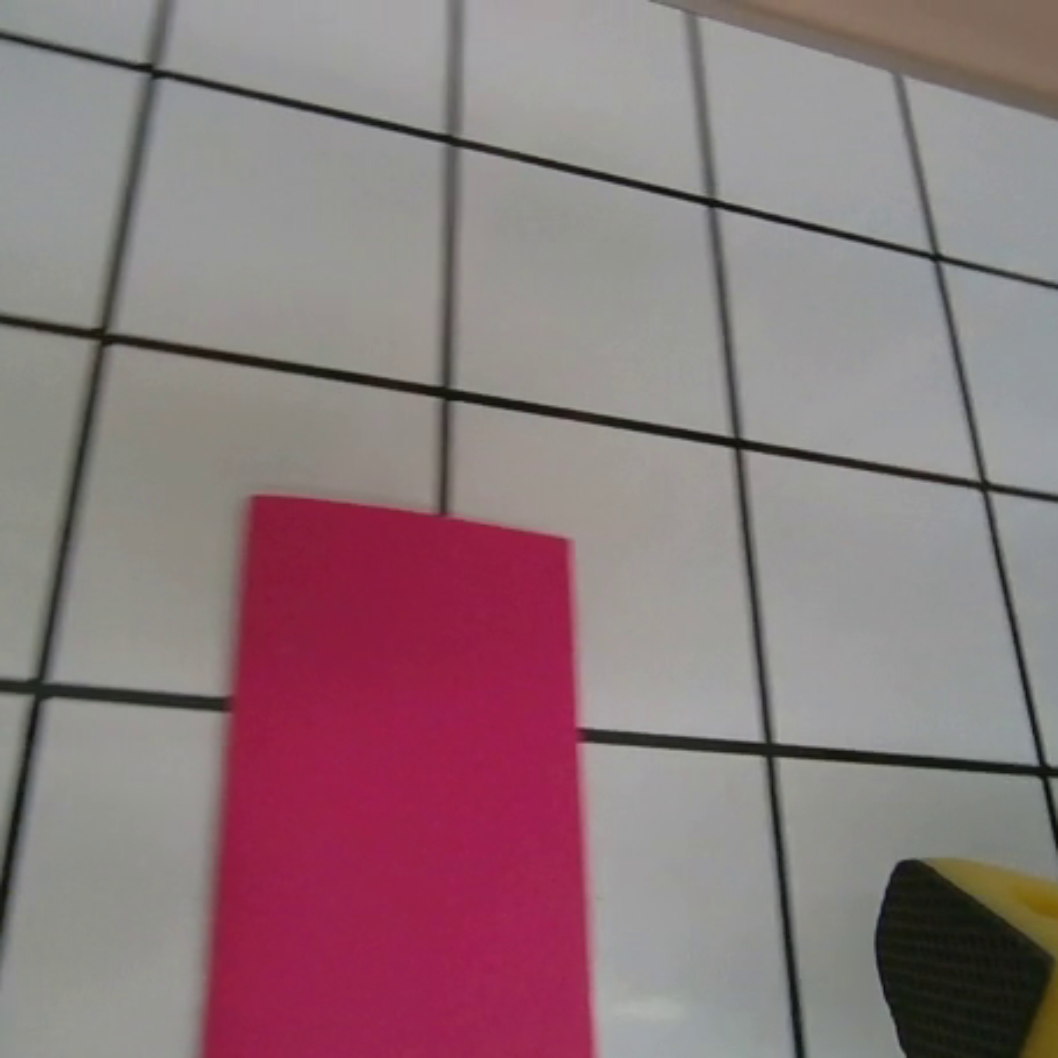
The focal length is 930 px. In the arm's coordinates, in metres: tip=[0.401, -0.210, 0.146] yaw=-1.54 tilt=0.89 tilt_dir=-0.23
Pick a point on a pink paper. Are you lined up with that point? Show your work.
Pink paper: at (397, 968)
Going straight down, the gripper lands at: (261, 921)
Offset right in the picture ≈ 0.033 m
Offset up in the picture ≈ -0.010 m
Picture right, in the arm's axes = (cos(yaw), sin(yaw)) = (cos(-1.54), sin(-1.54)) = (0.031, -1.000)
Picture up, in the arm's axes = (-sin(yaw), cos(yaw)) = (1.000, 0.031)
Move = offset right × picture right + offset up × picture up = 0.033 × (0.031, -1.000) + (-0.010) × (1.000, 0.031) = (-0.009, -0.033) m
Goal = tip + move = (0.401, -0.210) + (-0.009, -0.033) = (0.392, -0.243) m
Length of the move = √((-0.009)² + (-0.033)²) = 0.034 m
Lined up (within 0.02 m)? 0.034 ≥ 0.02, so no
